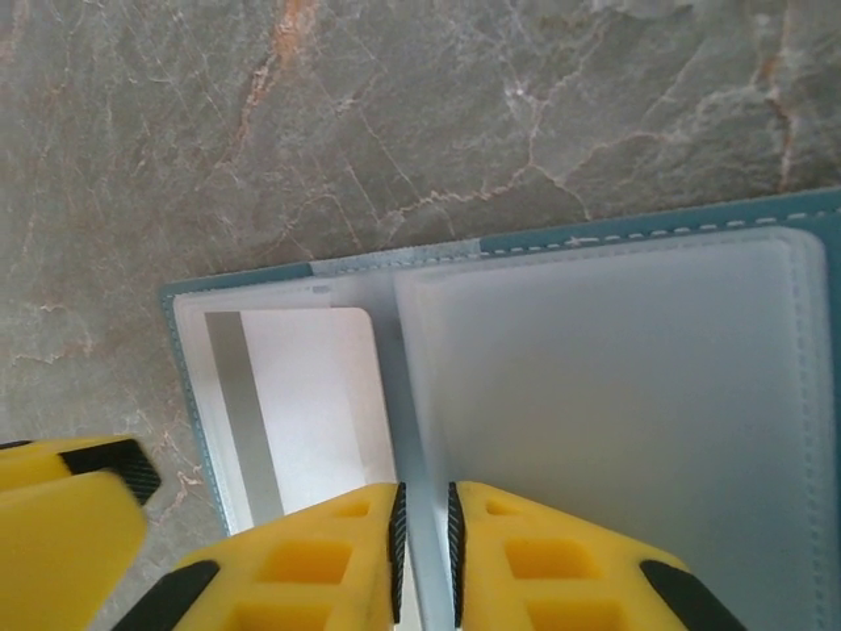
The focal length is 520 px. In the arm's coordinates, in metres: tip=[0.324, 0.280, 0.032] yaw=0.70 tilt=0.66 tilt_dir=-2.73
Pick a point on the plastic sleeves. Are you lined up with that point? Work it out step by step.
Plastic sleeves: pixel (605, 395)
Where the gripper would land if lowered vertically: (439, 494)
Offset right in the image ≈ 0.028 m
Offset up in the image ≈ 0.026 m
Image right, in the arm's axes = (cos(yaw), sin(yaw)) = (cos(0.70), sin(0.70)) = (0.765, 0.644)
Image up, in the arm's axes = (-sin(yaw), cos(yaw)) = (-0.644, 0.765)
Move = offset right × image right + offset up × image up = 0.028 × (0.765, 0.644) + 0.026 × (-0.644, 0.765) = (0.005, 0.038) m
Goal = tip + move = (0.324, 0.280) + (0.005, 0.038) = (0.329, 0.318) m
Length of the move = √(0.005² + 0.038²) = 0.038 m
Lined up (within 0.02 m)? 0.038 ≥ 0.02, so no
